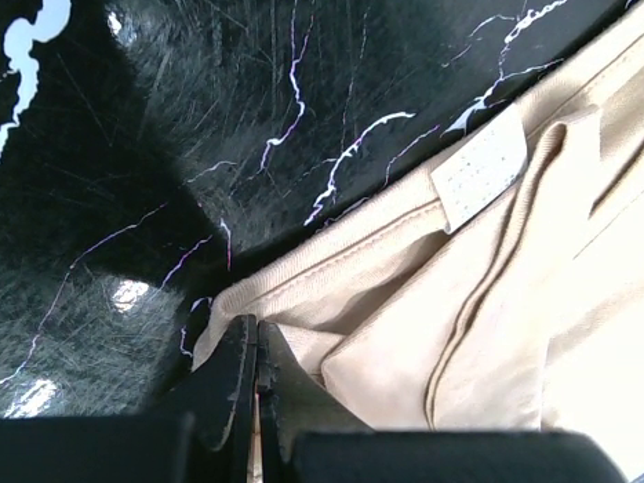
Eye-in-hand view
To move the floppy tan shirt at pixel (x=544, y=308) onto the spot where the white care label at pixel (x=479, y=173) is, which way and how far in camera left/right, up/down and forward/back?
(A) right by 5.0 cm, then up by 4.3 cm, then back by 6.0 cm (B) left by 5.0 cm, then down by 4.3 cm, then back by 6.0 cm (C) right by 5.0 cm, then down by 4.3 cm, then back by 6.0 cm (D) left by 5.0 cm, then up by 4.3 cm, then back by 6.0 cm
(D) left by 5.0 cm, then up by 4.3 cm, then back by 6.0 cm
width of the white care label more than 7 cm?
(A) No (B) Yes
(A) No
